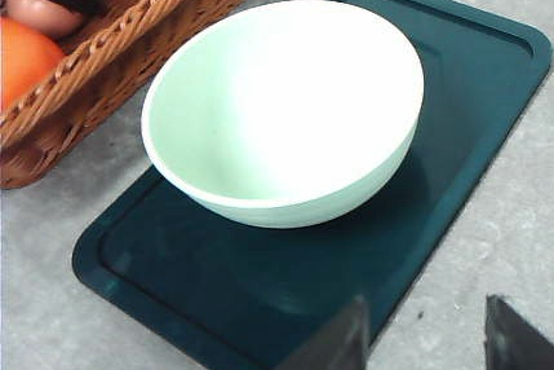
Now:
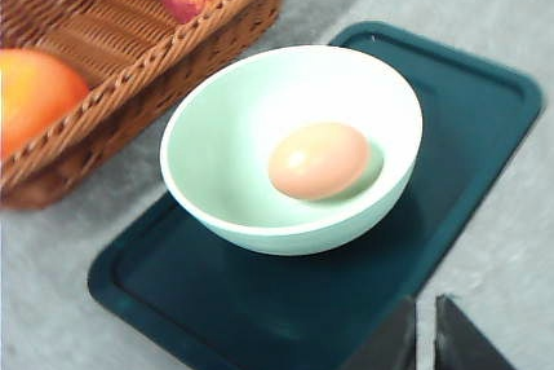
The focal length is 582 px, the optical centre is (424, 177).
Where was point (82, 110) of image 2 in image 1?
[54, 79]
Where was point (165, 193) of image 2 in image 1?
[150, 166]
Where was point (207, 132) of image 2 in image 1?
[191, 99]
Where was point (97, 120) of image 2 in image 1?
[71, 90]
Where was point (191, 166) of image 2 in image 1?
[175, 136]
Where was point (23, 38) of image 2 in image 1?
out of view
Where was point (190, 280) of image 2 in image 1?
[181, 258]
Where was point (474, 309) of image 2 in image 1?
[484, 282]
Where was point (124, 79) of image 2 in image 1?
[99, 44]
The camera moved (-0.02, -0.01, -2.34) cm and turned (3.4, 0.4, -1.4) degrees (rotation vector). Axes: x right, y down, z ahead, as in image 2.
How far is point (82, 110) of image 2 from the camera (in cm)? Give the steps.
Match in image 1: (54, 79)
Lens distortion: small
Without the rotation = (54, 79) rotated by (-3.4, -0.4, 1.4) degrees = (54, 105)
Disparity in x = 54 − 82 = -28 px
Pixels from centre = 54 − 424 = -370 px
Depth = (focal length × move right − pixels from centre × move ahead) / disparity = (582 × (-0.02) − (-370) × (-2.34)) / (-28) = (-11.64 − 865.8) / (-28) = -877.44 / (-28) = 31.3 cm
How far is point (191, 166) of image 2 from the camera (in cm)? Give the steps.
Match in image 1: (175, 136)
Lens distortion: small
Without the rotation = (175, 136) rotated by (-3.4, -0.4, 1.4) degrees = (172, 164)
Disparity in x = 172 − 191 = -19 px
Pixels from centre = 172 − 424 = -252 px
Depth = (focal length × move right − pixels from centre × move ahead) / disparity = (582 × (-0.02) − (-252) × (-2.34)) / (-19) = (-11.64 − 589.68) / (-19) = -601.32 / (-19) = 31.6 cm
